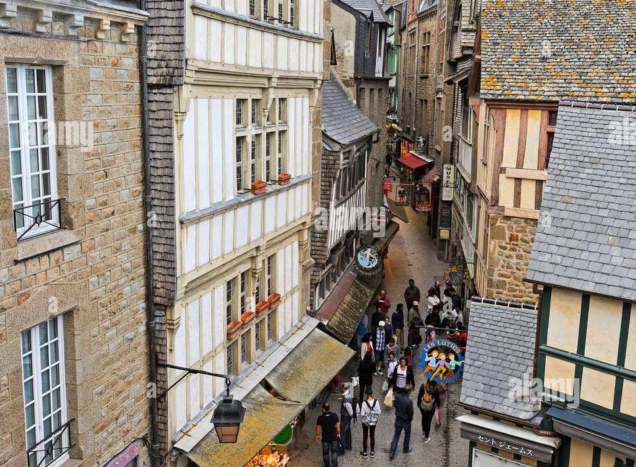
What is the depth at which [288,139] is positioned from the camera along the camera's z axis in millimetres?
13412

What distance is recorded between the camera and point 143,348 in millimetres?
9059

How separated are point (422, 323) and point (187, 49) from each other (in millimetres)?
12112

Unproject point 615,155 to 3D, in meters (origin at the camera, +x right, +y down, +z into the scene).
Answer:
(4.06, -1.07, 9.64)

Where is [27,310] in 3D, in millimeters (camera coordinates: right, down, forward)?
(-2677, 716, 6728)

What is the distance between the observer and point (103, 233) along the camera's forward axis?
26.3 feet

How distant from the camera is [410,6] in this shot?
43009mm

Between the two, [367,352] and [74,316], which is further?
[367,352]

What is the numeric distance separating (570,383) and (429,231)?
26462 millimetres

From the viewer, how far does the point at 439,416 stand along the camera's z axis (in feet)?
49.4

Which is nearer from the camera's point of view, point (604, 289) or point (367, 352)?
point (604, 289)

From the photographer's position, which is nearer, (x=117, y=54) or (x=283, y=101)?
(x=117, y=54)

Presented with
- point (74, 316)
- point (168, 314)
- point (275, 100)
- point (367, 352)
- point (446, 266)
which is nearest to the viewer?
point (74, 316)

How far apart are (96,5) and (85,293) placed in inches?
116

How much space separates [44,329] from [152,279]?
2001 mm

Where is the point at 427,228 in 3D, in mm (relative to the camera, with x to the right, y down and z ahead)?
(5549, -249, 36179)

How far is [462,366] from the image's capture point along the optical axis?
1393 centimetres

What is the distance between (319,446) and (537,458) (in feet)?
19.4

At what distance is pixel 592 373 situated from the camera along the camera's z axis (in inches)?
334

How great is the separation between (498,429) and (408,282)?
15.6 metres

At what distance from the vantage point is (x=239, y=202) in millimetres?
11056

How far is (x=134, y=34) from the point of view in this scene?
844 cm

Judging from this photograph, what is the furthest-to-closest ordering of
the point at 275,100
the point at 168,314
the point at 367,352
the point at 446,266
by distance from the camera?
the point at 446,266 → the point at 367,352 → the point at 275,100 → the point at 168,314
